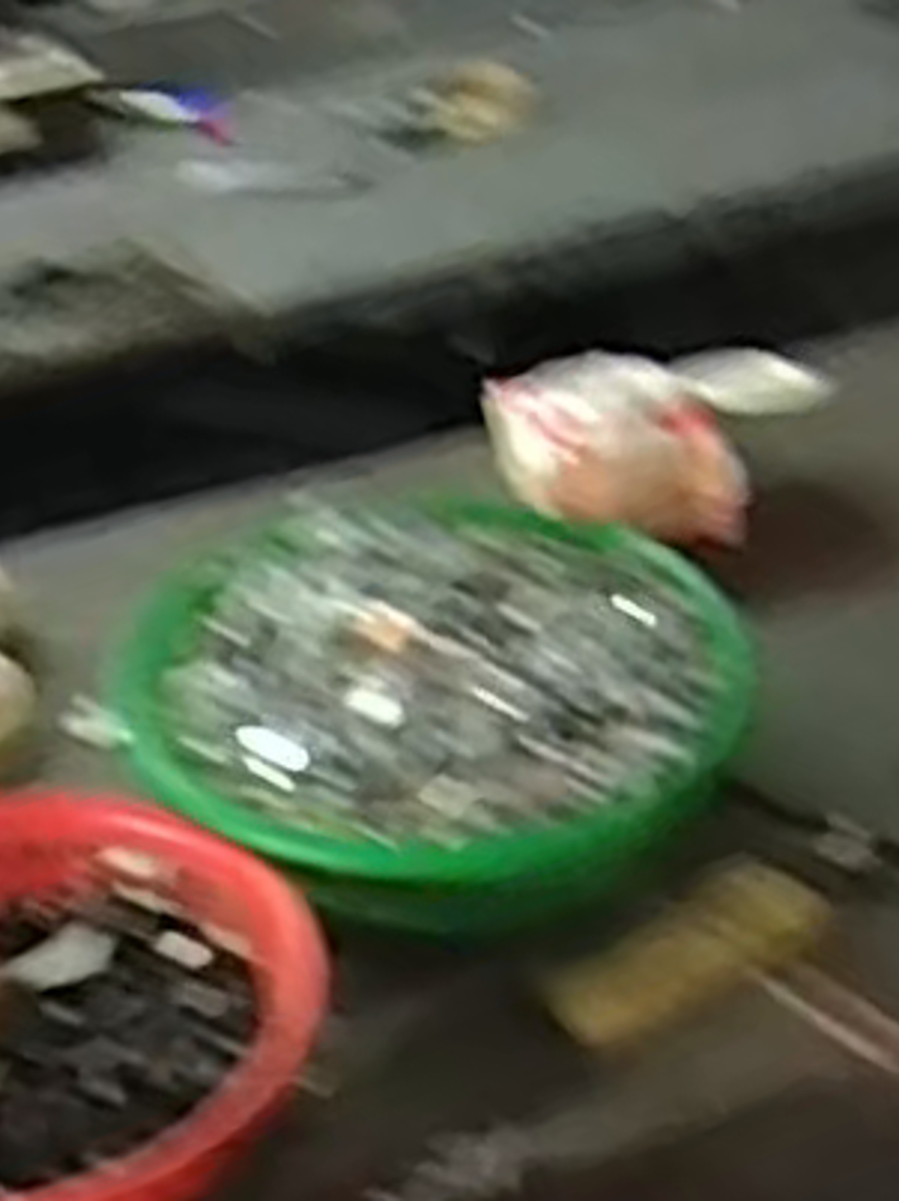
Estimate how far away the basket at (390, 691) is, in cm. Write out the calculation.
Opposite edges: (103, 707), (755, 707)
Actual size: about 25.2 cm
Apparent size = 755 - 103 = 652 px
Focal length: about 2140 px
Depth = focal length * actual size / apparent size = 2140 * 25.2 / 652 = 82.7 cm
